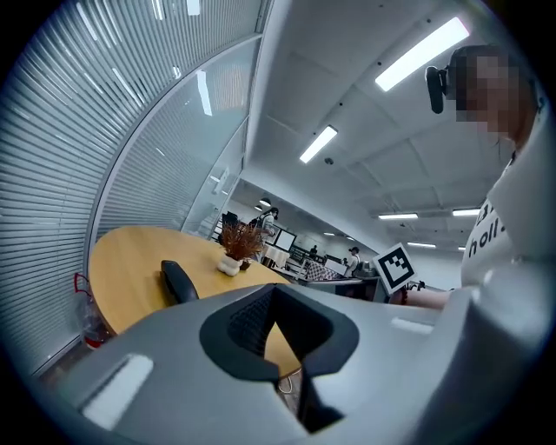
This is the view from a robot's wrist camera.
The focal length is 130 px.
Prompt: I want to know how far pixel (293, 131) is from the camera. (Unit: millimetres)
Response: around 2856 millimetres

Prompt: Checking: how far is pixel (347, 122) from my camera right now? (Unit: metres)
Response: around 2.170 metres

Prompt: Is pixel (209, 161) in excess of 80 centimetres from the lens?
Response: yes

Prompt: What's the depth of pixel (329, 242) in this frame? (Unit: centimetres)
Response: around 486.8 centimetres

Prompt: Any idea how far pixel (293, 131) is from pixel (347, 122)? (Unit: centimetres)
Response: around 129.8 centimetres

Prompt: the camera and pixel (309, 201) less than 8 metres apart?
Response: yes

